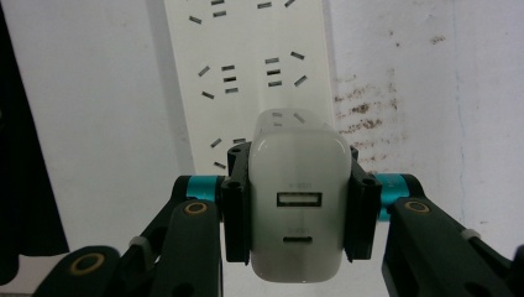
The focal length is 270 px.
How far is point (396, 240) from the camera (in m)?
0.068
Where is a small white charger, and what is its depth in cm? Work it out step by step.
Location: (300, 151)
Edges: (251, 195), (346, 195)
Size in the image = 346 - 251 = 95 px
Physical size ≈ 2.9 cm
Depth = focal length × physical size / size in the image = 270 × 2.9 / 95 = 8.2 cm
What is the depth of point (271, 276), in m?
0.091
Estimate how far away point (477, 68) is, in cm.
16.4
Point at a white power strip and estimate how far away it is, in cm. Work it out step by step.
Location: (250, 50)
Edges: (181, 88), (328, 72)
Size in the image = √((328 - 181)² + (88 - 72)²) = 148 px
Physical size ≈ 8.5 cm
Depth = focal length × physical size / size in the image = 270 × 8.5 / 148 = 15.5 cm
